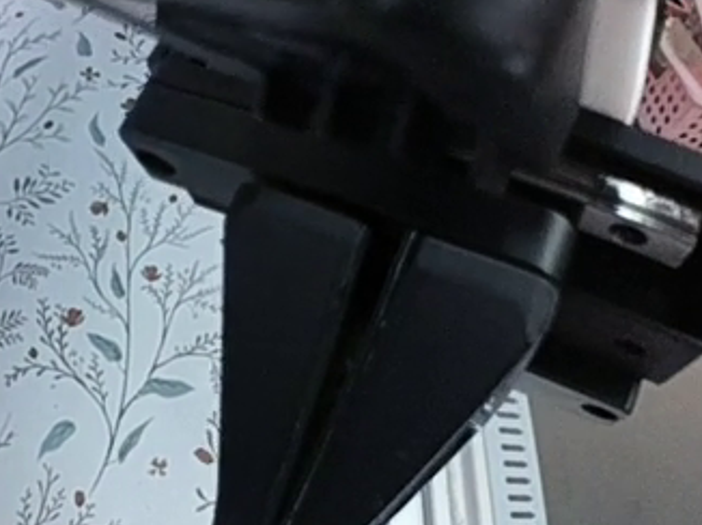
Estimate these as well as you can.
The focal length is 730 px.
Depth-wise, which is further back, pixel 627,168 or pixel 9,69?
pixel 9,69
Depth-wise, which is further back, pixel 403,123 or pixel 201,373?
pixel 201,373
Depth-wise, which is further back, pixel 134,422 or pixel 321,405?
pixel 134,422
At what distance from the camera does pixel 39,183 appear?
17.1 inches
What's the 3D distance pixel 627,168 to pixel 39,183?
16.2 inches
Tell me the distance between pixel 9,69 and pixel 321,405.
18.8 inches
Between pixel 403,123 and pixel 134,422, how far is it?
12.3 inches
